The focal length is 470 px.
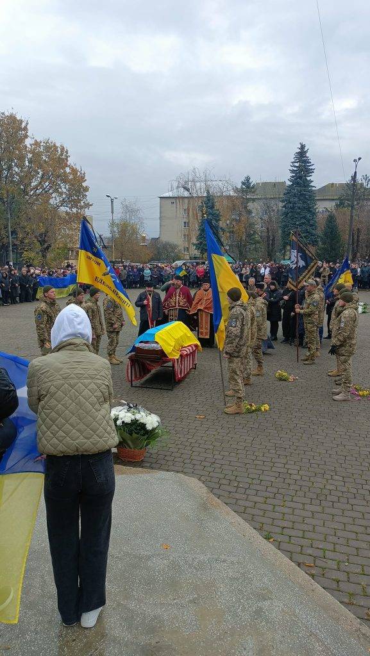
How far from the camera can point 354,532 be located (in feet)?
14.6

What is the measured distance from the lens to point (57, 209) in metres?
38.1

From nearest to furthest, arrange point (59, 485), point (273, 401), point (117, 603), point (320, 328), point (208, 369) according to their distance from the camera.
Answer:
point (59, 485)
point (117, 603)
point (273, 401)
point (208, 369)
point (320, 328)

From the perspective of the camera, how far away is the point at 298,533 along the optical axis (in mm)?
4406

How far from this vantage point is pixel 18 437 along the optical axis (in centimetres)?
312

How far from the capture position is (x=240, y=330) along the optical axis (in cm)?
775

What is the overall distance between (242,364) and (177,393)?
1.73 m

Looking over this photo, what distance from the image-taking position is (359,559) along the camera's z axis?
4.04 meters

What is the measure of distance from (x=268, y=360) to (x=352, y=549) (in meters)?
7.97

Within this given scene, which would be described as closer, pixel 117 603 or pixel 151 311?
pixel 117 603

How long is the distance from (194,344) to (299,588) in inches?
287

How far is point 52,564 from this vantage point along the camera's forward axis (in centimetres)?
296

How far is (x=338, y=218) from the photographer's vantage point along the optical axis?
5253 cm

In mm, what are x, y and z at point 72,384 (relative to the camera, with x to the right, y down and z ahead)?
(-666, 333, 2795)

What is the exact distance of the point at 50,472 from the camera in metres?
2.80

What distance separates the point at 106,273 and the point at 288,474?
5.47 meters

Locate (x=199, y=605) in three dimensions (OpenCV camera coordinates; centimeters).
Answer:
(10, 193, 327)

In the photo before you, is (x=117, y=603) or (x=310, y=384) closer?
(x=117, y=603)

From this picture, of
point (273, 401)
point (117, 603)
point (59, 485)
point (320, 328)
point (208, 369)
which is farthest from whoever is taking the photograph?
point (320, 328)

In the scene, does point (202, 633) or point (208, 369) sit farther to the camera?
point (208, 369)

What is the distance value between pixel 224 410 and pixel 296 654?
5124 mm

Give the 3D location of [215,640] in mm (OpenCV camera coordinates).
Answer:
(190, 1976, 2969)

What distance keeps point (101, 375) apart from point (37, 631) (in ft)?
5.65
